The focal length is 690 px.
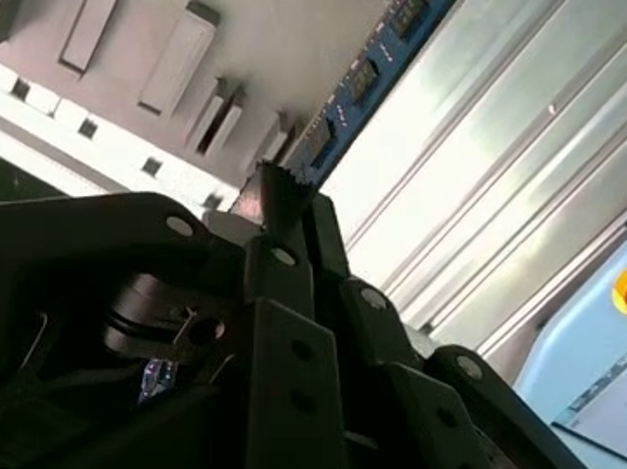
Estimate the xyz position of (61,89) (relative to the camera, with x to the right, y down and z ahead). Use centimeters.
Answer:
(-13.0, -7.5, 34.7)

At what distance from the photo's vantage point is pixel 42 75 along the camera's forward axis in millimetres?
342

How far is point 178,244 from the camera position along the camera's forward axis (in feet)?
0.358

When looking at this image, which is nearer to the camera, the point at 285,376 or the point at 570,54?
the point at 285,376

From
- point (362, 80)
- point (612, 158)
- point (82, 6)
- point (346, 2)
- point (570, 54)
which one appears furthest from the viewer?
point (612, 158)

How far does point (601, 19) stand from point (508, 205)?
10.5 cm

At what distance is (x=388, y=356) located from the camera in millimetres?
117

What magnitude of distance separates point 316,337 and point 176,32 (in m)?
0.259

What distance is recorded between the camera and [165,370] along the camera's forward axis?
112mm

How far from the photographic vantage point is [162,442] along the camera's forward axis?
7.7 centimetres

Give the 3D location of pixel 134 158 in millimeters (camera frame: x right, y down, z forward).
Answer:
(-99, -42, 374)

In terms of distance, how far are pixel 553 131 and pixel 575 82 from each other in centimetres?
2.7

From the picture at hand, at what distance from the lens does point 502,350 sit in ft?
1.476

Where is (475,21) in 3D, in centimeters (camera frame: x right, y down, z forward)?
(7.8, -10.3, 34.9)

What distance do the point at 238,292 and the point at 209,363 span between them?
0.58 inches

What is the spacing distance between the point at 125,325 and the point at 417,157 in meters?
0.292

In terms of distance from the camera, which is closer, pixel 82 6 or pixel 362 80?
pixel 362 80

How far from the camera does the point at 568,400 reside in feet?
1.418

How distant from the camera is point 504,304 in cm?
43.4

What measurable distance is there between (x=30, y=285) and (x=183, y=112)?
0.279 metres

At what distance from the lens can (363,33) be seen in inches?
13.52

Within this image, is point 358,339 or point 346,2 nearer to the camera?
point 358,339

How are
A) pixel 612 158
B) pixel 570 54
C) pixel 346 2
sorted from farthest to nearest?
pixel 612 158 → pixel 570 54 → pixel 346 2
